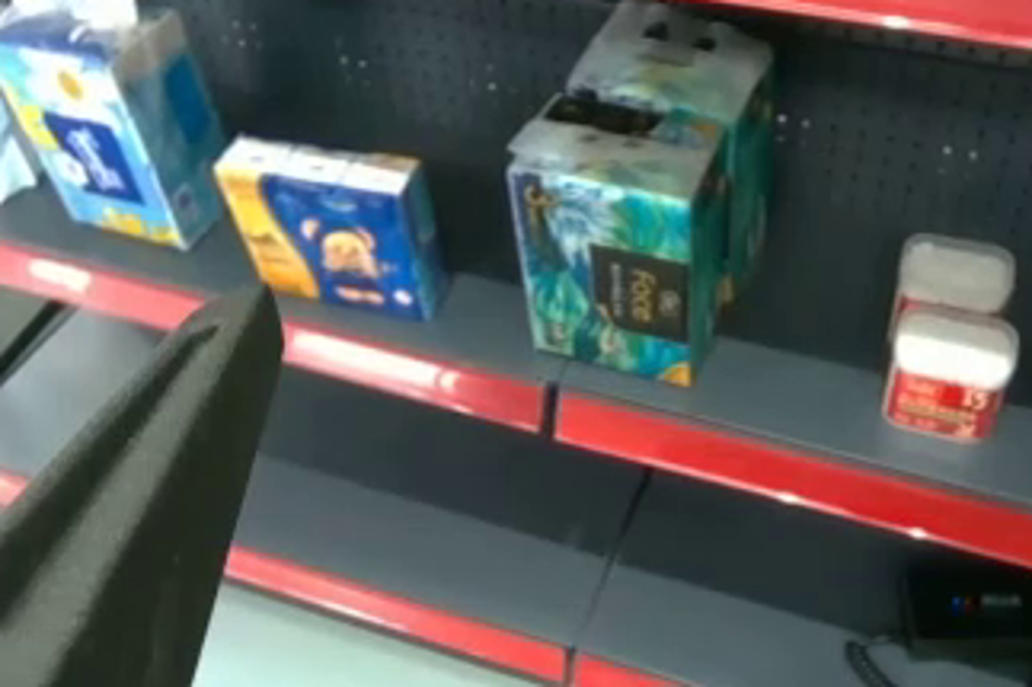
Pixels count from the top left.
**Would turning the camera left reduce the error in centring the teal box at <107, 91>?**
Yes.

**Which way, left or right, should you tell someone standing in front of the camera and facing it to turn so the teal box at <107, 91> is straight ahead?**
Right.

